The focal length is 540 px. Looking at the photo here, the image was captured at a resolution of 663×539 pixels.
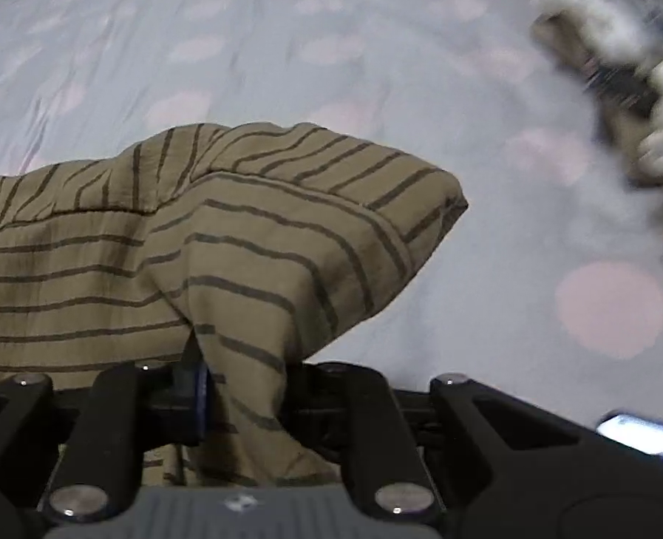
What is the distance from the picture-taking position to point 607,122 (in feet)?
1.351

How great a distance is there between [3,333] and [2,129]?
0.567 m

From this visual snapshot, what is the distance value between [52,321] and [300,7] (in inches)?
25.20

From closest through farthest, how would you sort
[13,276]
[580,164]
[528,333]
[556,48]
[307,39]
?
[13,276]
[528,333]
[580,164]
[556,48]
[307,39]

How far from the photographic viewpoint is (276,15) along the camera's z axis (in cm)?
66.1

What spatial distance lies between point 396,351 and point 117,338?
0.195 metres

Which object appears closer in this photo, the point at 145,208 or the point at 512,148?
the point at 145,208

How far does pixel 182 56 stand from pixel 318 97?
0.735 ft

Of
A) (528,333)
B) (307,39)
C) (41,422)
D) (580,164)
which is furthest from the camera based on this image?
(307,39)

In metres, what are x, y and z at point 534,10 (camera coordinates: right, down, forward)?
(0.253, -0.295, 0.572)

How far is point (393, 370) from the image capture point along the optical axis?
30.4 centimetres

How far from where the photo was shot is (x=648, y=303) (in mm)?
299

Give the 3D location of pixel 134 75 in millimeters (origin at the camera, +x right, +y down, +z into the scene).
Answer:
(-236, -234, 606)

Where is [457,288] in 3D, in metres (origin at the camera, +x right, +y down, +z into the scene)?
(0.078, 0.013, 0.336)

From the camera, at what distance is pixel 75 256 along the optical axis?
14.3 cm

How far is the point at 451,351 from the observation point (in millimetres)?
306

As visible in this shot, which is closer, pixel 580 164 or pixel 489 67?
pixel 580 164

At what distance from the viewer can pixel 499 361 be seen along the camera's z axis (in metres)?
0.297

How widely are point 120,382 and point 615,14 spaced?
413mm

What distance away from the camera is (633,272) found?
12.44 inches

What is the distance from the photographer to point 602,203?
0.358m

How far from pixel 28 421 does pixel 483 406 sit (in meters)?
0.069

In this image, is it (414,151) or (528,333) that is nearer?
(528,333)
